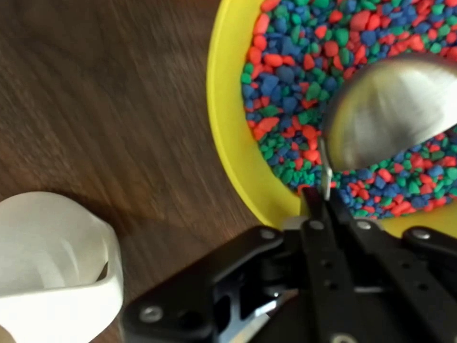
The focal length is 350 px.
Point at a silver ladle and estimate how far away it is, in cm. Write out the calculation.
Location: (398, 111)
Endpoints: (361, 69), (407, 149)
Apparent size = sqrt((407 - 361)^2 + (149 - 69)^2) = 92 px
Real size: about 3.5 cm
Distance from the camera = focal length * real size / apparent size = 350 * 3.5 / 92 = 13.3 cm
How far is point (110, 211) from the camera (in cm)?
23.8
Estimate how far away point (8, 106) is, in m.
0.213
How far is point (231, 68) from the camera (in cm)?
15.3
